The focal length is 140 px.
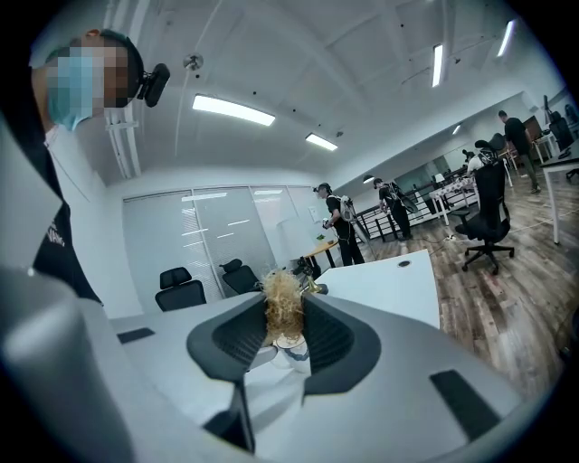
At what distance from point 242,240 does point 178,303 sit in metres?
1.402

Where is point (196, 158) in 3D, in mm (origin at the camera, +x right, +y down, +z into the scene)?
(-1804, -1367, 2196)

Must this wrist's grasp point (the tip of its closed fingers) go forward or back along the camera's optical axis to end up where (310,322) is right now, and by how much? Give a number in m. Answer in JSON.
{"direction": "back", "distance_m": 0.024}

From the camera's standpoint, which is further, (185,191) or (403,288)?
(185,191)

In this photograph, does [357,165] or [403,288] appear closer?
[403,288]

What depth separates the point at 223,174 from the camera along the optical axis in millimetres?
2474

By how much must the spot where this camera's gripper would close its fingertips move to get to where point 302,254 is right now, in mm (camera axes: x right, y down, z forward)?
(65, 58, 460)

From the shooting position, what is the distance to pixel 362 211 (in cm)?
457.7

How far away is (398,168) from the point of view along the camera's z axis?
365.2 cm

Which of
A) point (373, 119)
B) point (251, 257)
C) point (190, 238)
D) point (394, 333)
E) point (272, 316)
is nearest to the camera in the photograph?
point (394, 333)

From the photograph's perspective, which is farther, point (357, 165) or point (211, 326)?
point (357, 165)

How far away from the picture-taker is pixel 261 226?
8.613 feet

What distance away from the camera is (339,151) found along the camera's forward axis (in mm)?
4225

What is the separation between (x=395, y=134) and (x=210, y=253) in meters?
5.548

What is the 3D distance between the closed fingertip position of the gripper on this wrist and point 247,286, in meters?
1.873

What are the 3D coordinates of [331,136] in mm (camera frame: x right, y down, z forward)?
(1389, -3013, 3834)

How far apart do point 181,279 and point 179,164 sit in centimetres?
208.9

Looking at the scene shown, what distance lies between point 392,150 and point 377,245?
113.82 inches

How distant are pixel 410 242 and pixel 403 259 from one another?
278.7 cm

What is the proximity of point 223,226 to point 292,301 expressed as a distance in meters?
2.367

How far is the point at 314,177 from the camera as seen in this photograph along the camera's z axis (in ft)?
14.349

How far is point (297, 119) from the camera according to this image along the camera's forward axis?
2920 mm

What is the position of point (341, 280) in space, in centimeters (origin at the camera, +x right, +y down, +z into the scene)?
(26.9, 26.8, 64.5)

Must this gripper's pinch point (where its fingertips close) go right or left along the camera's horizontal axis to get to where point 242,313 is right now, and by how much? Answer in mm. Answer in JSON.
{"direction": "left", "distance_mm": 19}

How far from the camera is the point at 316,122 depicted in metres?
3.163

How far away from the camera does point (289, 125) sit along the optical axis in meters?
2.852

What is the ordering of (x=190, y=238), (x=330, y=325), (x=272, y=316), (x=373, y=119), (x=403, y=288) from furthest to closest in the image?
(x=373, y=119) > (x=190, y=238) > (x=403, y=288) > (x=272, y=316) > (x=330, y=325)
